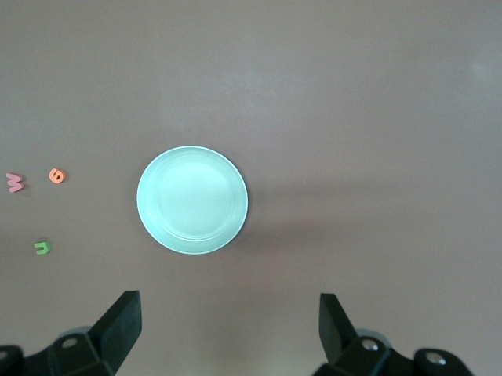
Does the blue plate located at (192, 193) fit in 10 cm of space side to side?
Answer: No.
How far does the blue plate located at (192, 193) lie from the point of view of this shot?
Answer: 563 mm.
